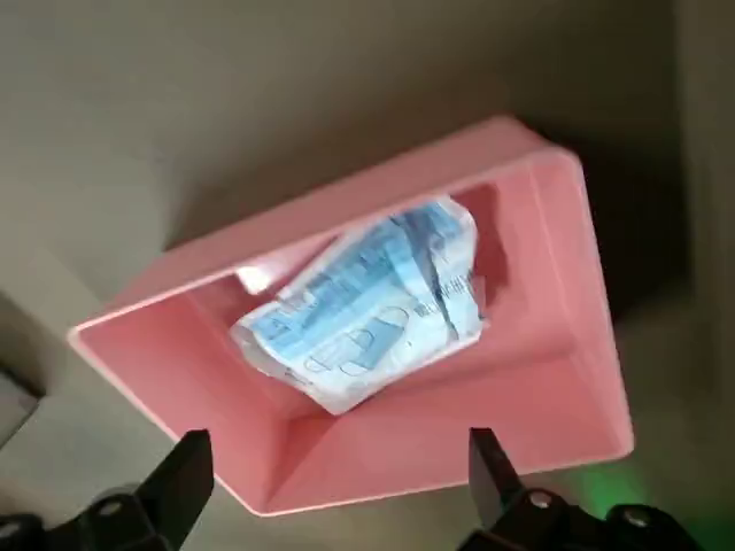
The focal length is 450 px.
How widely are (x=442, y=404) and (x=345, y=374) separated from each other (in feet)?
0.31

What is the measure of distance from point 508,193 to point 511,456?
0.20 metres

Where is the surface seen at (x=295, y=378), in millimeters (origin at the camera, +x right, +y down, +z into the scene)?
(-69, 94, 416)

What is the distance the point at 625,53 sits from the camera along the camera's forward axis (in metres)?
0.26

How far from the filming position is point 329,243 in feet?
1.15

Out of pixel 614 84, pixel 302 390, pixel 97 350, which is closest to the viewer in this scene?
pixel 614 84

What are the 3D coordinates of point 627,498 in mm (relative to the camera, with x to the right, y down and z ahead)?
(300, 257, 512)

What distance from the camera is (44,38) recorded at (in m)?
0.28

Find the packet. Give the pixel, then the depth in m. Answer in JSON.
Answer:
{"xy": [368, 304], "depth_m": 0.350}

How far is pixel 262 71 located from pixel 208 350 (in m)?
0.24

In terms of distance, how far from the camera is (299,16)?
26.4 centimetres

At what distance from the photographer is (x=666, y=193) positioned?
304 mm

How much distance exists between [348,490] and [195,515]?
0.927 ft

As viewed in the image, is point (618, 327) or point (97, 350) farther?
point (618, 327)

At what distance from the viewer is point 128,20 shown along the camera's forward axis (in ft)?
0.89

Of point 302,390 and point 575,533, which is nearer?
point 575,533

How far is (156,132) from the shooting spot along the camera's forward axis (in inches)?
12.27

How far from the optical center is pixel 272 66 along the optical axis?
0.28 m
